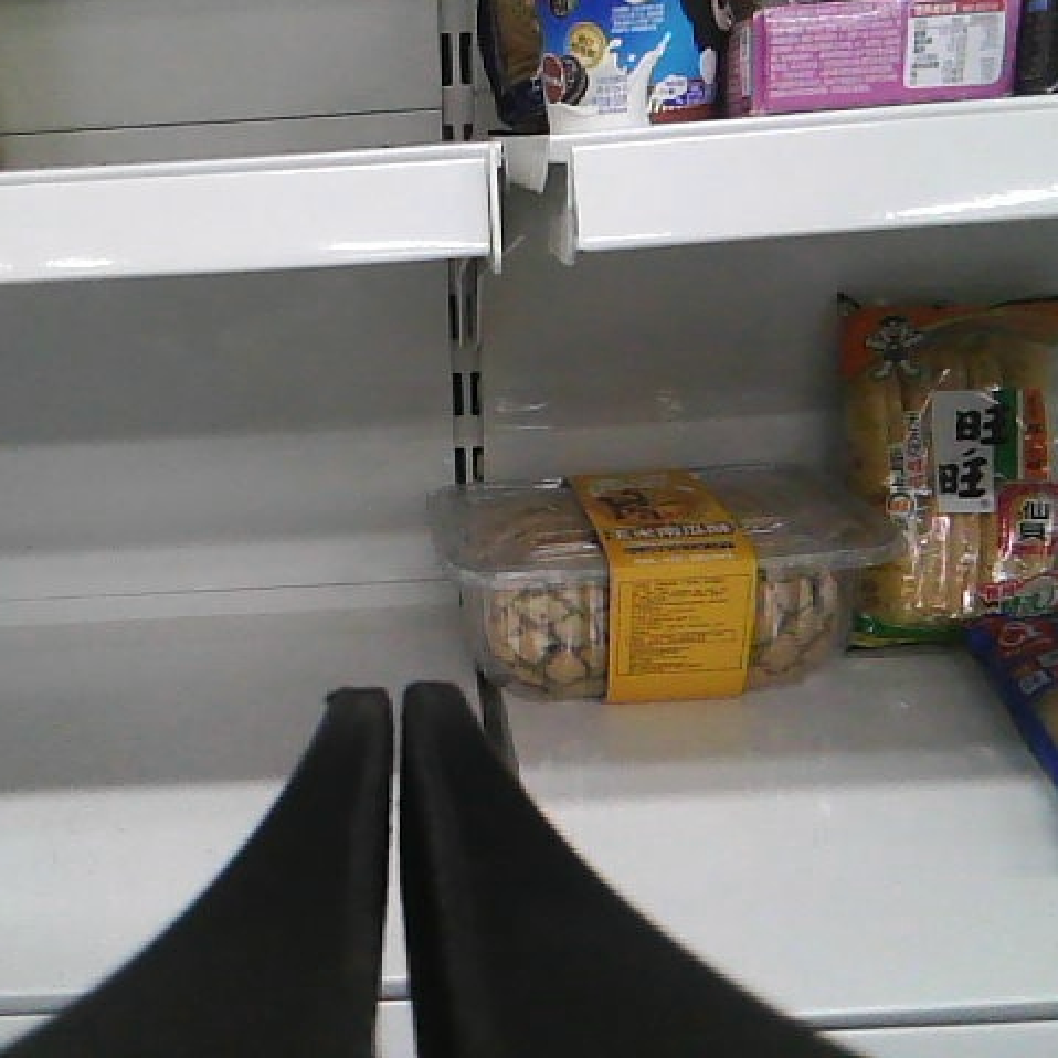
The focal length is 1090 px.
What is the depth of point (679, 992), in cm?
6.4
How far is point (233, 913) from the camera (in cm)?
7.4
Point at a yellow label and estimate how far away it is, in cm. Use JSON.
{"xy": [654, 582], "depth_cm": 55.1}
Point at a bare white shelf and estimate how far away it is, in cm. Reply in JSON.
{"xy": [82, 871], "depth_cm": 49.2}
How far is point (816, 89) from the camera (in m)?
0.38
